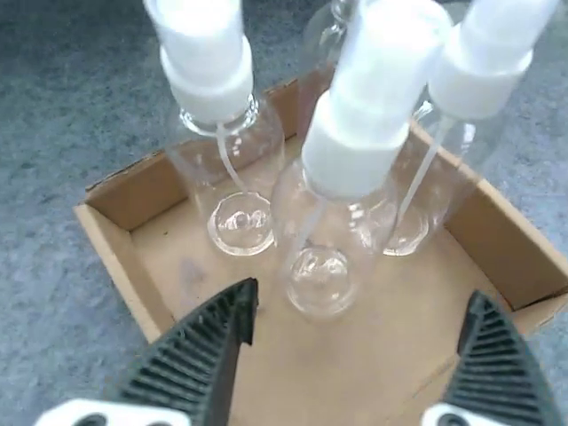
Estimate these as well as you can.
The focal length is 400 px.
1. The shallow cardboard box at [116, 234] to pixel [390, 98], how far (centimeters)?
15.2 cm
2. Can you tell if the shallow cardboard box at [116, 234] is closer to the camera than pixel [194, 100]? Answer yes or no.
No
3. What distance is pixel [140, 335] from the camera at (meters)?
0.192 m
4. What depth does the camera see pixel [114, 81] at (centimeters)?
25.6 cm
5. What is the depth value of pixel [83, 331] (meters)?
0.192 m
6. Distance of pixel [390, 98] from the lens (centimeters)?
8.0 cm
